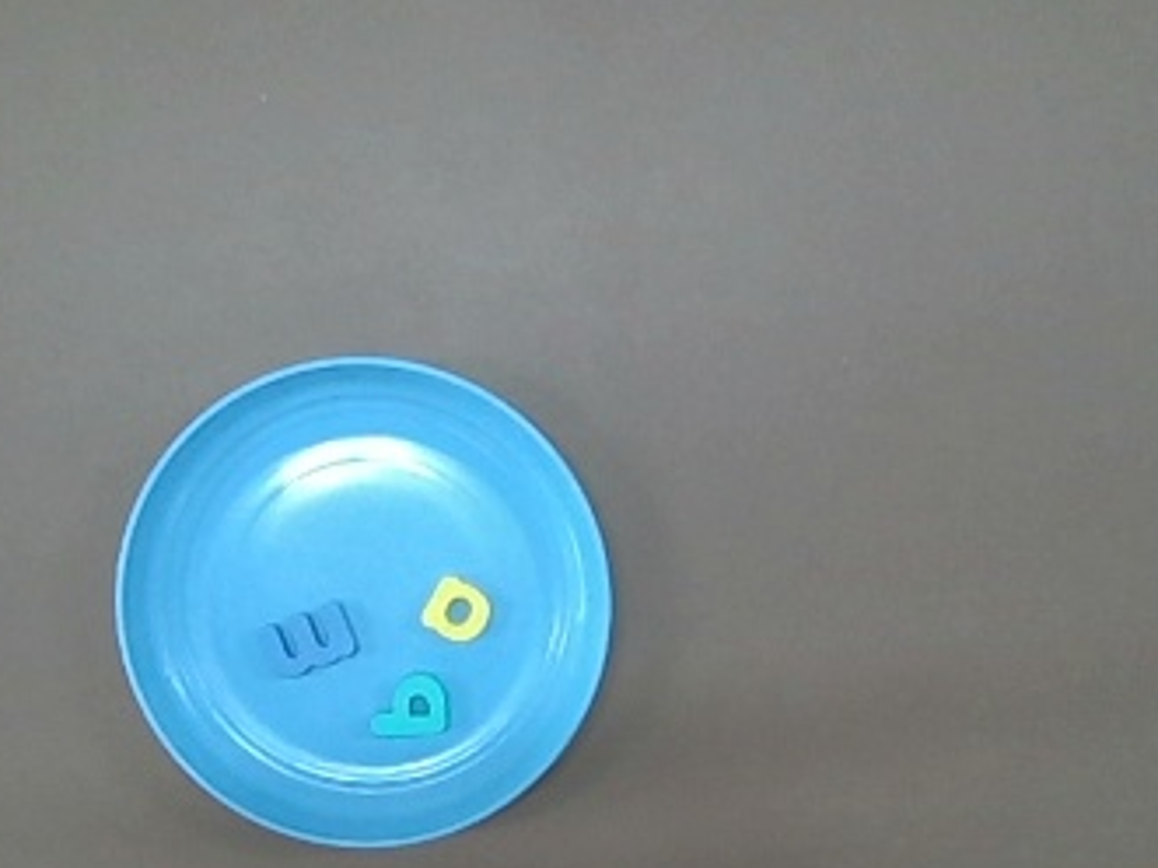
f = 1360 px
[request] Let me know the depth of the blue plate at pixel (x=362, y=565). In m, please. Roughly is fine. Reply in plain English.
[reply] The depth is 0.56 meters.
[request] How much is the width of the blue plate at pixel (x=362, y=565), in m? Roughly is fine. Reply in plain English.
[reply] It measures about 0.20 meters.
